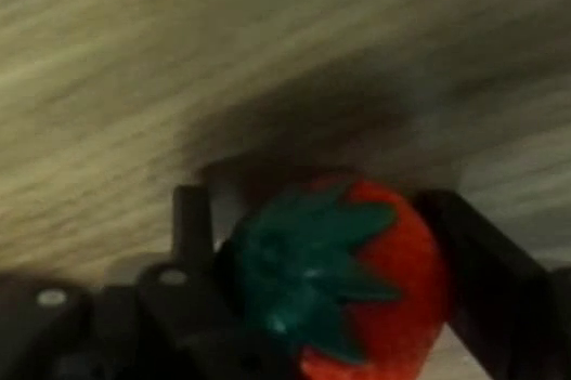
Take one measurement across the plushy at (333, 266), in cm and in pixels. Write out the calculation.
True size: about 3.9 cm
Edges: (268, 201), (425, 360)
Apparent size = sqrt((425 - 268)^2 + (360 - 201)^2) = 223 px
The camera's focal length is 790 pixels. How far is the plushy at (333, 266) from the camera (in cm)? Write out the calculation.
Depth = focal length * true size / apparent size = 790 * 3.9 / 223 = 13.8 cm
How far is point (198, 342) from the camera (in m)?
0.101
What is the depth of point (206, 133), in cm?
16.6
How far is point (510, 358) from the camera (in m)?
0.129
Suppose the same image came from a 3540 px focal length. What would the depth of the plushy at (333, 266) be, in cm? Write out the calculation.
Depth = focal length * true size / apparent size = 3540 * 3.9 / 223 = 61.9 cm
